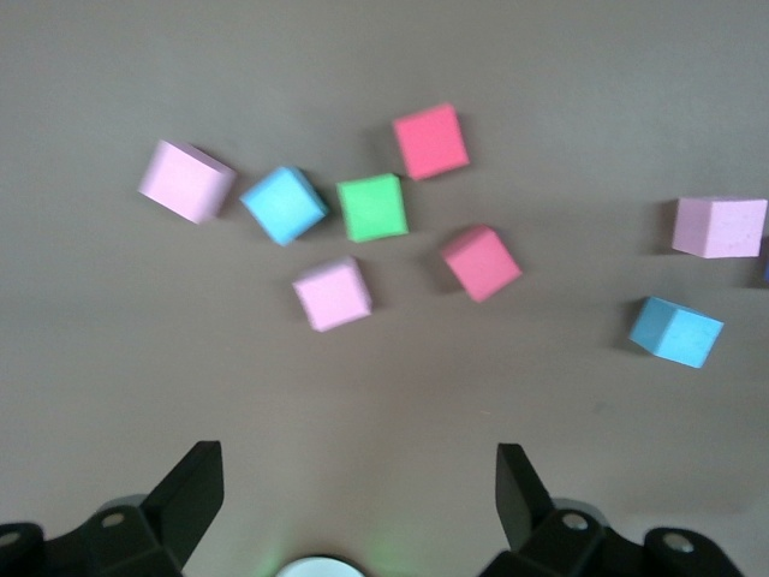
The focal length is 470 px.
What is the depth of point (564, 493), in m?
0.667
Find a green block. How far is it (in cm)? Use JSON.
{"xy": [373, 201], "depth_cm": 49.8}
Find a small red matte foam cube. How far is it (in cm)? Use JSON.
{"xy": [428, 135], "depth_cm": 47.9}
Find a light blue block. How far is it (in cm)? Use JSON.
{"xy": [677, 333], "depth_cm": 53.7}
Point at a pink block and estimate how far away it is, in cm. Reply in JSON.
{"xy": [190, 183], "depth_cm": 49.2}
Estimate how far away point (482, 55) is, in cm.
51.4
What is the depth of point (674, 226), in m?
0.566
